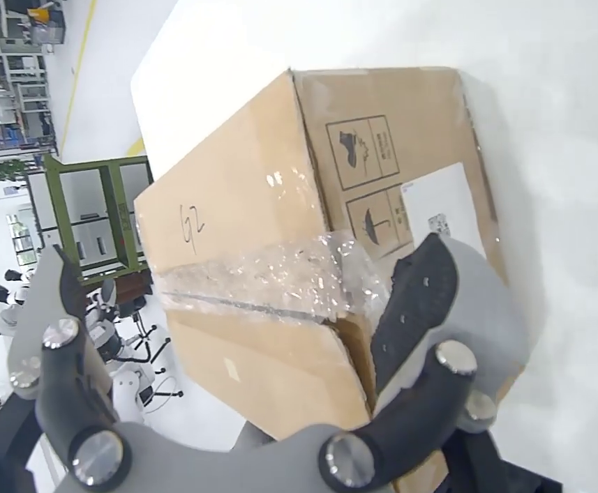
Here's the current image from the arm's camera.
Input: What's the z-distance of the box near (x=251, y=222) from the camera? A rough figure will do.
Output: 21 centimetres
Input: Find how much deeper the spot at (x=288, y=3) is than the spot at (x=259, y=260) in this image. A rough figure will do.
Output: 12 centimetres
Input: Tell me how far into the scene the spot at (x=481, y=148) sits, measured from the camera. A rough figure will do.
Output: 26 centimetres
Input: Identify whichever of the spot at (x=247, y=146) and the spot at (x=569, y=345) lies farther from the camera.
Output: the spot at (x=569, y=345)
